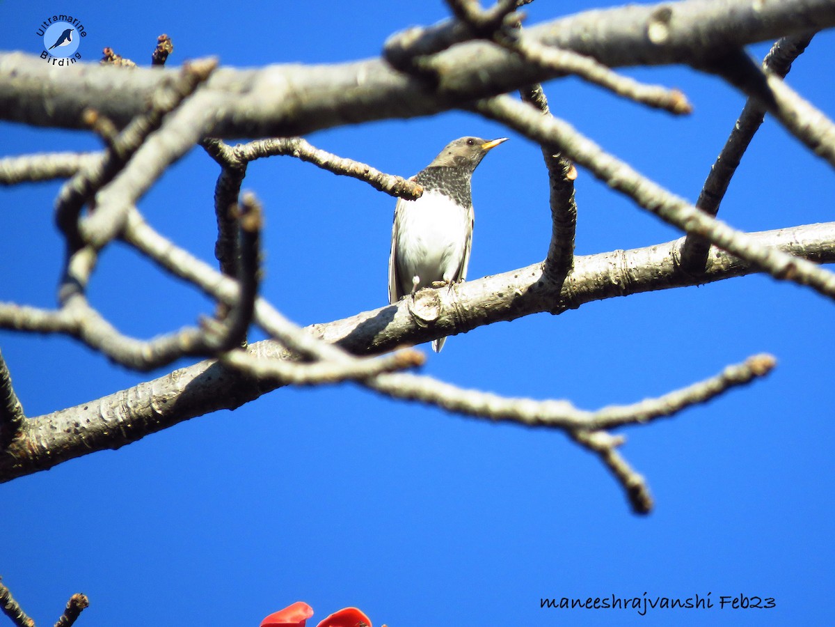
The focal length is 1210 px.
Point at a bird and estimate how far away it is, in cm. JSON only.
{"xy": [437, 222], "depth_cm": 105.8}
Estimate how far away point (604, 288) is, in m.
0.725
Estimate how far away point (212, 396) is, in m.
0.704
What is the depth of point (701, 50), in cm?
51.6
